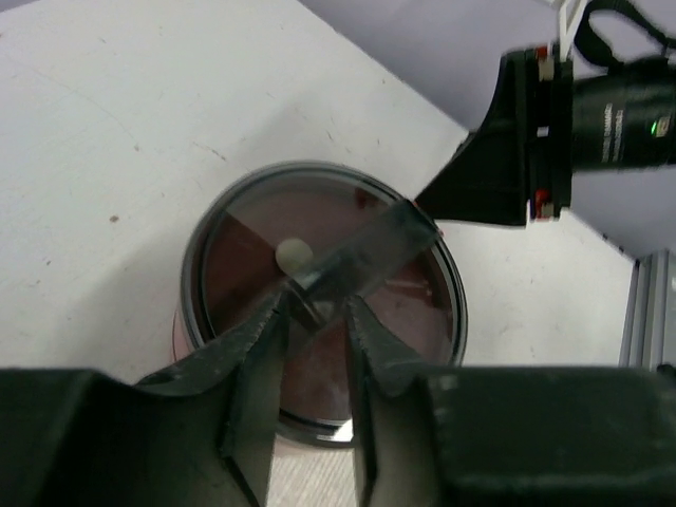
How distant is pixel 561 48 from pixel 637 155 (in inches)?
2.75

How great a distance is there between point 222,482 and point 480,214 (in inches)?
9.48

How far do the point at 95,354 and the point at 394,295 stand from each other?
20.8cm

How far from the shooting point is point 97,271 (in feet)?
0.997

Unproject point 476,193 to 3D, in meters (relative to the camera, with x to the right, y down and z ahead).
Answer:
(0.095, -0.041, 0.267)

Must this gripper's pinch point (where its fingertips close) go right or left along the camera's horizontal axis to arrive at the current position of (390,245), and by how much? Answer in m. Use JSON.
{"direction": "right", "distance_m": 0.034}

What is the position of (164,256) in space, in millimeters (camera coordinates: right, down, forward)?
(-131, -1, 327)

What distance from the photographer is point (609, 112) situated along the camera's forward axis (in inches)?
8.40

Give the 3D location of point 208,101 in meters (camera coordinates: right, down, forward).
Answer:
(-0.121, -0.156, 0.412)

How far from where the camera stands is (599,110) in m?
0.215

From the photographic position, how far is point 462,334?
22.1 centimetres

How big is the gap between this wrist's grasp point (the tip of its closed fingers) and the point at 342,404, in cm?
5.5

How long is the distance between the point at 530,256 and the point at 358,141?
24.1 cm

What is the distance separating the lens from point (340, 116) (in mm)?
472

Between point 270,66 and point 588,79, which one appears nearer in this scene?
point 588,79

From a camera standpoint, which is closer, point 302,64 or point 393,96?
point 302,64

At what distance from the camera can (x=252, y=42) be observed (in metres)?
0.474

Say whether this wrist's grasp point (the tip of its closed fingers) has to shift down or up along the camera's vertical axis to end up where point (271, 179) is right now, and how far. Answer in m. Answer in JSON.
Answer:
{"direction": "up", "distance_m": 0.058}

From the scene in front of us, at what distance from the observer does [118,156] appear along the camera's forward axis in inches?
13.80

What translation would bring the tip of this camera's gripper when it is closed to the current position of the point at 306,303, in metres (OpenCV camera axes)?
(-0.004, 0.002, 0.021)

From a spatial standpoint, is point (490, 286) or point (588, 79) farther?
point (490, 286)

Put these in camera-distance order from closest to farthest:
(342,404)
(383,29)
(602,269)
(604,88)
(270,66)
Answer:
1. (342,404)
2. (604,88)
3. (270,66)
4. (602,269)
5. (383,29)

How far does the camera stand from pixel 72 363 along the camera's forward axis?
0.273 m

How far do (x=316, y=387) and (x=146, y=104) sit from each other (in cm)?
33.2

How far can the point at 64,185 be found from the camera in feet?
1.060

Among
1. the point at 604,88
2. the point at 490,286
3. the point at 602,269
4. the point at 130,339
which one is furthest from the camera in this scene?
the point at 602,269

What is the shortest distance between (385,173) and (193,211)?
0.211 meters
